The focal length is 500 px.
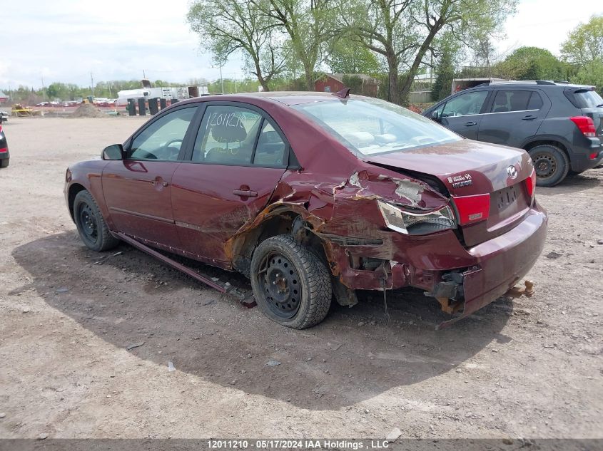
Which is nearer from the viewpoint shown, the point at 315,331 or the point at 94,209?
the point at 315,331

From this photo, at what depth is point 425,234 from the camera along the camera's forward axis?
3.03 metres

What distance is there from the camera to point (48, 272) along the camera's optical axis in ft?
17.4

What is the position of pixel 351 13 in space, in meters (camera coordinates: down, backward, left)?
(-11.86, -27.86, -2.78)

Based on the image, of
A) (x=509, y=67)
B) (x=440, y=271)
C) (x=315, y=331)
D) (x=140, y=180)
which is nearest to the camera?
(x=440, y=271)

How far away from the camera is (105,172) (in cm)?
532

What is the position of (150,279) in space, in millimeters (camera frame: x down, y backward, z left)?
(549, -5055, 1523)

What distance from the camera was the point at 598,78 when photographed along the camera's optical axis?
27.7 m

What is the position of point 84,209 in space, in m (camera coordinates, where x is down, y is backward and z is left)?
(-0.19, -5.90, 2.56)

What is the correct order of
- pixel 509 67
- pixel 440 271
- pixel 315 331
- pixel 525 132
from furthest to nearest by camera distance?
pixel 509 67 → pixel 525 132 → pixel 315 331 → pixel 440 271

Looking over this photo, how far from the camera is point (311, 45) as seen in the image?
101 ft

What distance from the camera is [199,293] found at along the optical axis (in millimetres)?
4641

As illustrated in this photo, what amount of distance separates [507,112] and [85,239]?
7.47m

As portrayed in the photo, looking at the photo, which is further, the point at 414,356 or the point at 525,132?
the point at 525,132

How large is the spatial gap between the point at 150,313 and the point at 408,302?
86.6 inches

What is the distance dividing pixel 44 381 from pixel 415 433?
2.41 m

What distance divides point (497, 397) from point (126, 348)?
8.46 ft

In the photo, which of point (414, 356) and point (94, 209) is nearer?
point (414, 356)

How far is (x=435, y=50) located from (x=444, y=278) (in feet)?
93.9

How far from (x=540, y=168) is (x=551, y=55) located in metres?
32.1

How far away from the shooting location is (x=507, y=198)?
11.5 ft

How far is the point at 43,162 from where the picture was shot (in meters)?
13.8

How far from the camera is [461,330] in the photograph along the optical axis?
3688mm
